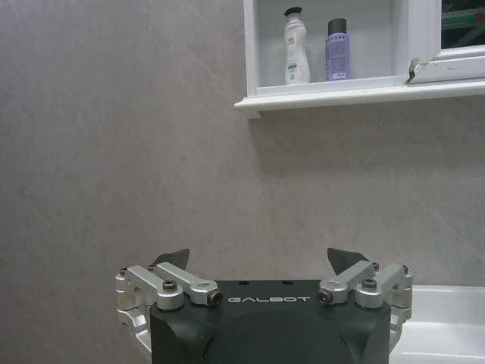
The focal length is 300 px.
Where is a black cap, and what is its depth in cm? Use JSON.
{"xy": [337, 26], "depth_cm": 55.3}
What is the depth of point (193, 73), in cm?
69.0
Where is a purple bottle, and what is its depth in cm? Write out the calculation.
Pixel: (337, 43)
Opposite edges: (336, 18), (338, 79)
Apparent size = √((338 - 336)² + (79 - 18)²) = 61 px
Physical size ≈ 11.5 cm
Depth = focal length · physical size / apparent size = 300 · 11.5 / 61 = 56.6 cm
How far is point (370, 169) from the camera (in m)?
0.624
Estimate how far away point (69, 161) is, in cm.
77.8
